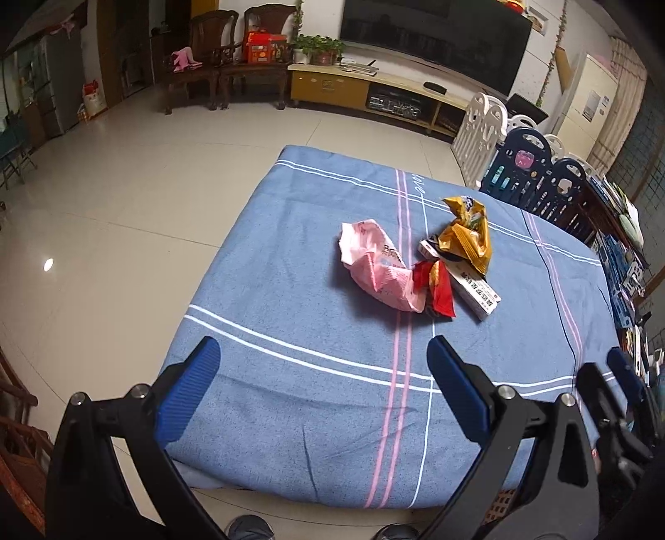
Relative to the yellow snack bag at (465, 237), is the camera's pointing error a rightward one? no
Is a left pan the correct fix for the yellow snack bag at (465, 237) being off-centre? no
